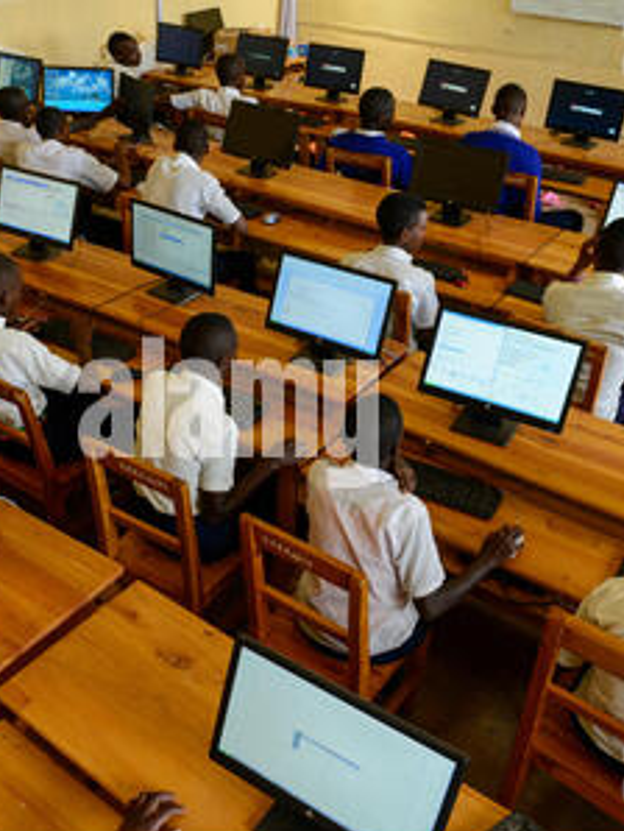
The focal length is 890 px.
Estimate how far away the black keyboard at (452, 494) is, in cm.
283.4
